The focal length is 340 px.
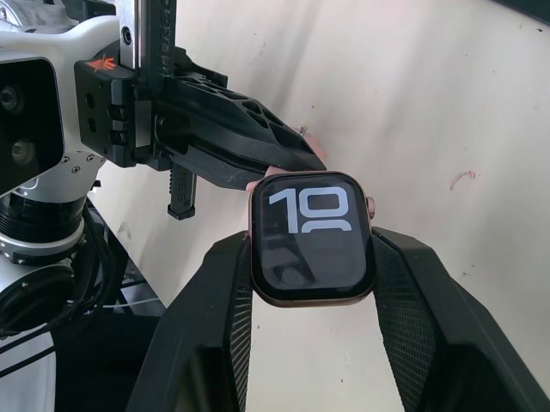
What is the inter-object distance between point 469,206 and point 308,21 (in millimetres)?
164

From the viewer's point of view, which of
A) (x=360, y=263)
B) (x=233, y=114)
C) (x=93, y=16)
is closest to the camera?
(x=360, y=263)

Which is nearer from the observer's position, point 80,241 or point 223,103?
point 223,103

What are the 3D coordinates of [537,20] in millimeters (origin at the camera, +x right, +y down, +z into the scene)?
(102, -73, 132)

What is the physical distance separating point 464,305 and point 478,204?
0.292 ft

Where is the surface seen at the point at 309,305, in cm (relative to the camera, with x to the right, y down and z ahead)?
(0.9, 2.7, 9.0)

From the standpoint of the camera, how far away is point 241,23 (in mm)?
290

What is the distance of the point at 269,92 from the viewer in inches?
9.62

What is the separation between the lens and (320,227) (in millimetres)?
95

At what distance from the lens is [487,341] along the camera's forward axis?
5.8cm

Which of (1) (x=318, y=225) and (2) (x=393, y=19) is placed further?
(2) (x=393, y=19)

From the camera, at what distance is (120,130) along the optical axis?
0.413 feet

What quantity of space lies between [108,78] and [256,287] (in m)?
0.09

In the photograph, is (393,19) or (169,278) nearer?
(393,19)

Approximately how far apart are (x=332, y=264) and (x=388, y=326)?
20 mm

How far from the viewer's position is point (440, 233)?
0.474 feet

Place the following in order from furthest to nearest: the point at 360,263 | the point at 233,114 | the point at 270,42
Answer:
the point at 270,42, the point at 233,114, the point at 360,263

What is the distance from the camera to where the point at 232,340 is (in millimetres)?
61

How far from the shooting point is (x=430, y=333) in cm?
6.1

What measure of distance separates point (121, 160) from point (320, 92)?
0.419 feet

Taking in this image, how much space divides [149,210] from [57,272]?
0.11 m

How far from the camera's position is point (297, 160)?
11.9 centimetres

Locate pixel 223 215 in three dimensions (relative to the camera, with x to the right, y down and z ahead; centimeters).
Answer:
(-3.9, 0.8, 25.8)
